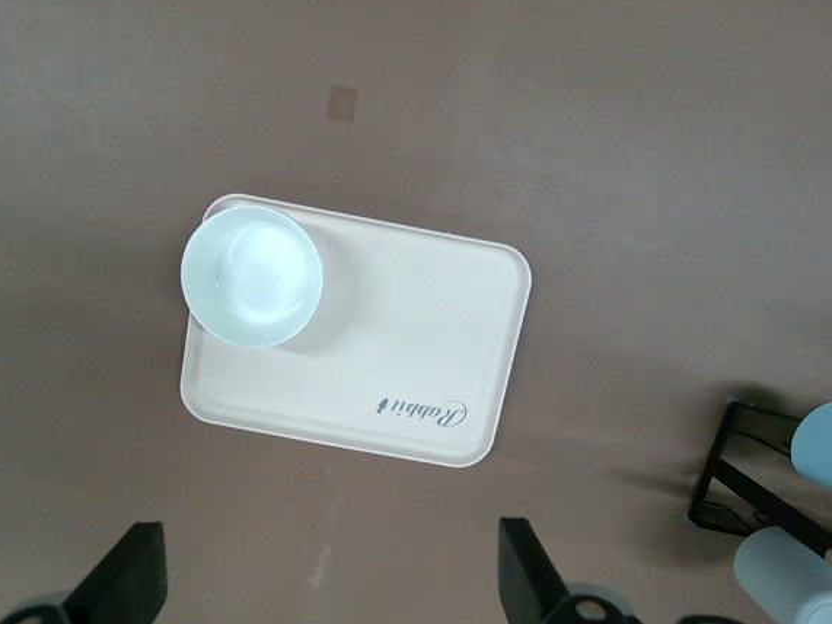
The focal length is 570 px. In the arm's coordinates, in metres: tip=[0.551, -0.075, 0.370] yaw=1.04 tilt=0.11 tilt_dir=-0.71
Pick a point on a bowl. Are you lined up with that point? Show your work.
Bowl: at (251, 263)
Going straight down, the gripper lands at: (366, 306)
Gap right in the picture: about -0.103 m
Gap up in the picture: about 0.044 m
Picture right, in the arm's axes = (cos(yaw), sin(yaw)) = (cos(1.04), sin(1.04)) = (0.506, 0.862)
Picture up, in the arm's axes = (-sin(yaw), cos(yaw)) = (-0.862, 0.506)
Move = gap right * picture right + gap up * picture up = -0.103 * (0.506, 0.862) + 0.044 * (-0.862, 0.506) = (-0.090, -0.067) m
Goal = tip + move = (0.551, -0.075) + (-0.090, -0.067) = (0.461, -0.142) m
Length of the move = sqrt((-0.090)^2 + (-0.067)^2) = 0.112 m
Lined up (within 0.02 m)? 0.112 >= 0.02, so no
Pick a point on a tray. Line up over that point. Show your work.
Tray: at (397, 369)
Going straight down, the gripper lands at: (366, 306)
Gap right in the picture: about 0.028 m
Gap up in the picture: about -0.063 m
Picture right, in the arm's axes = (cos(yaw), sin(yaw)) = (cos(1.04), sin(1.04)) = (0.506, 0.862)
Picture up, in the arm's axes = (-sin(yaw), cos(yaw)) = (-0.862, 0.506)
Move = gap right * picture right + gap up * picture up = 0.028 * (0.506, 0.862) + (-0.063) * (-0.862, 0.506) = (0.068, -0.008) m
Goal = tip + move = (0.551, -0.075) + (0.068, -0.008) = (0.619, -0.083) m
Length of the move = sqrt(0.068^2 + (-0.008)^2) = 0.068 m
Lined up before the move (within 0.02 m)? 0.068 >= 0.02, so no
